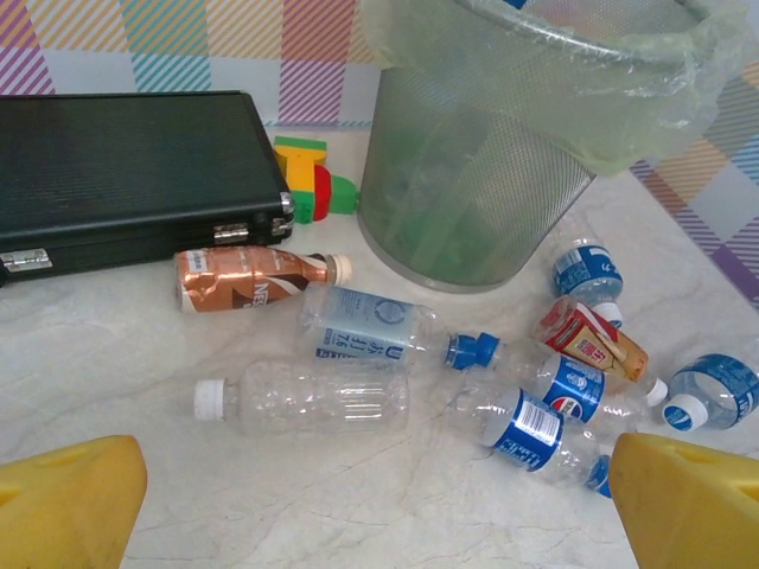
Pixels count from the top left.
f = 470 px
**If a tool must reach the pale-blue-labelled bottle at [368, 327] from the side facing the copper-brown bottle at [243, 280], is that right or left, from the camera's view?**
left

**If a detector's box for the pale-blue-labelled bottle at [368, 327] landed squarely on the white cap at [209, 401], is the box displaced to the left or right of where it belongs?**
left

